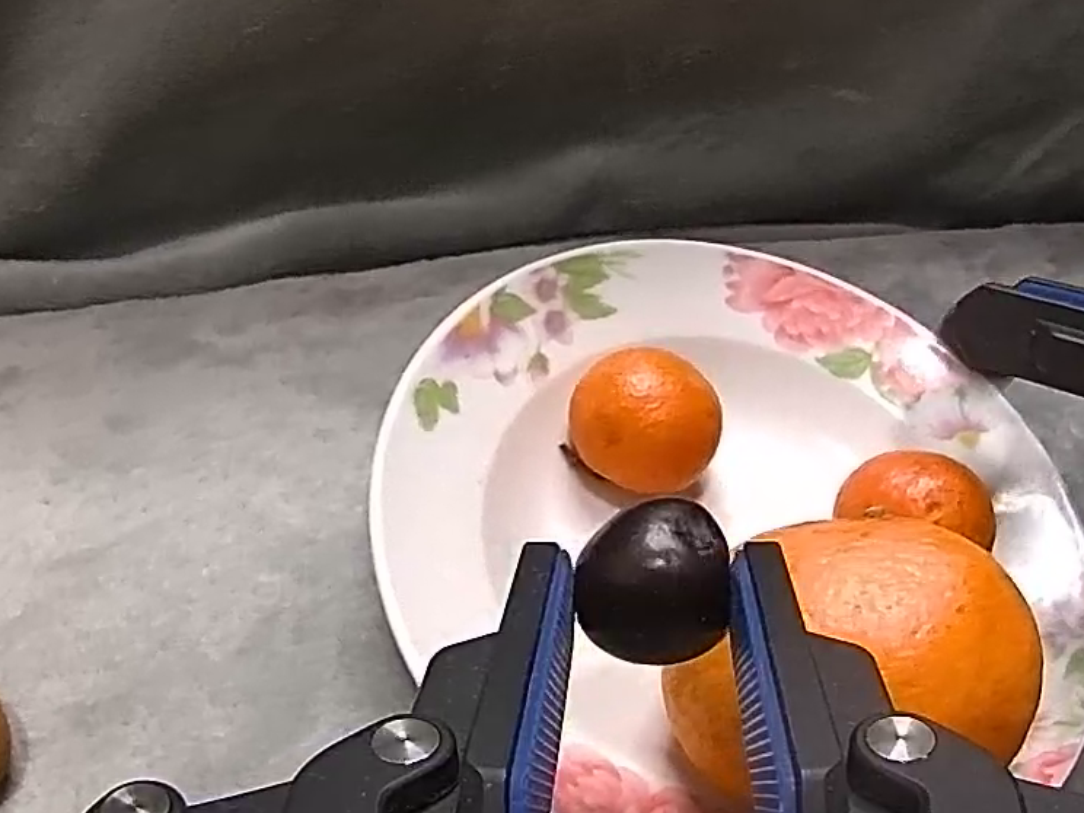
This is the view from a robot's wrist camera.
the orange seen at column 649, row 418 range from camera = 8 in.
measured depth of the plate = 10 in.
